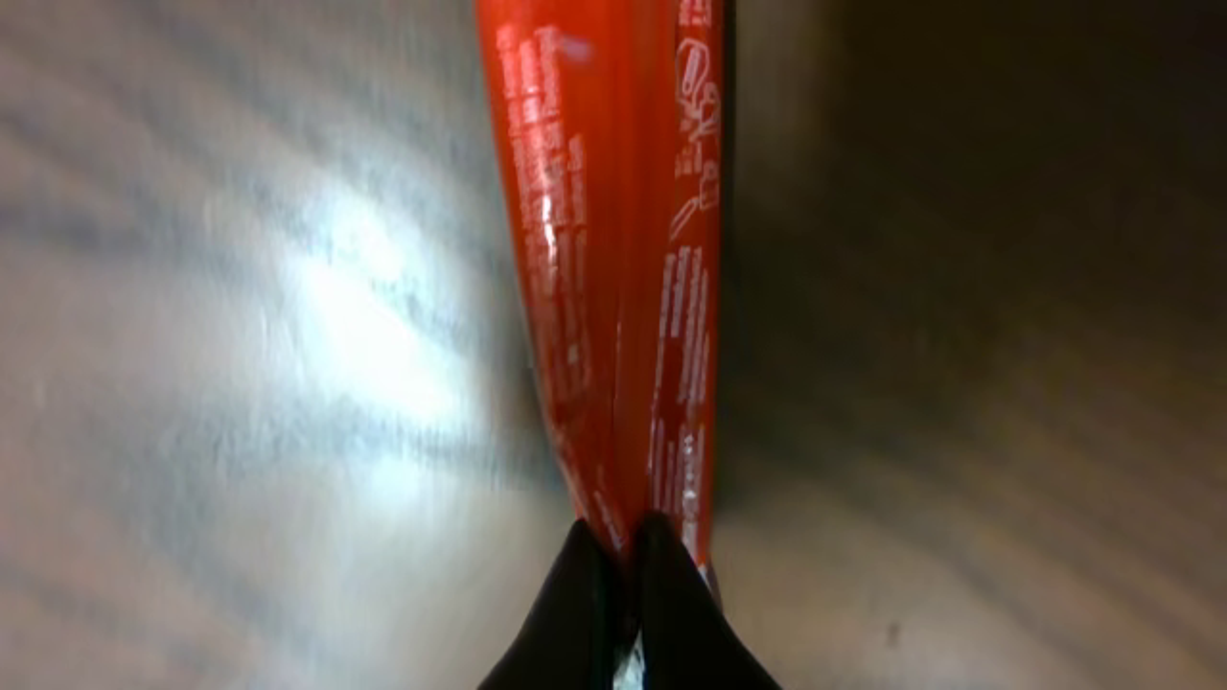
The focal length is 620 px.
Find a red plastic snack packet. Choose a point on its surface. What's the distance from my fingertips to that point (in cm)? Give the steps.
Where the fingertips would meet: pixel (606, 570), depth ~ 9.5 cm
Red plastic snack packet: pixel (602, 66), depth ~ 6.7 cm
Ahead = object depth - fingertip depth = 6.7 - 9.5 = -2.8 cm
Right of the fingertips ~ 0.0 cm
Down from the fingertips ~ -6.5 cm
Total distance = sqrt(ahead**2 + right**2 + down**2) = sqrt((-2.8)**2 + 0.0**2 + (-6.5)**2) = 7.1 cm
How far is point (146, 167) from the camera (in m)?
0.079
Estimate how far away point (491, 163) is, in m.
0.080
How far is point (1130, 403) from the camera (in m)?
0.095
